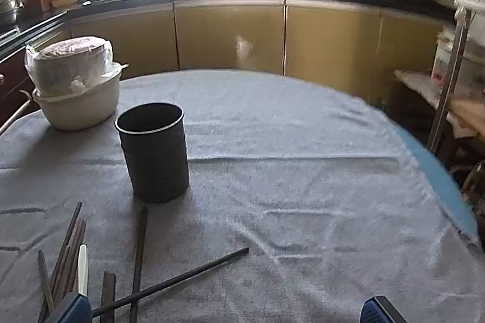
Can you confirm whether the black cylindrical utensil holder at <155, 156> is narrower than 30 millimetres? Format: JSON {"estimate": false}
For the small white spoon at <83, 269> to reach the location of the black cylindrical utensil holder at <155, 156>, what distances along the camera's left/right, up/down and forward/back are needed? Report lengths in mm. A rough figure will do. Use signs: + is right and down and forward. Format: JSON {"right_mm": 74, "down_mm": -124, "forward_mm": 37}
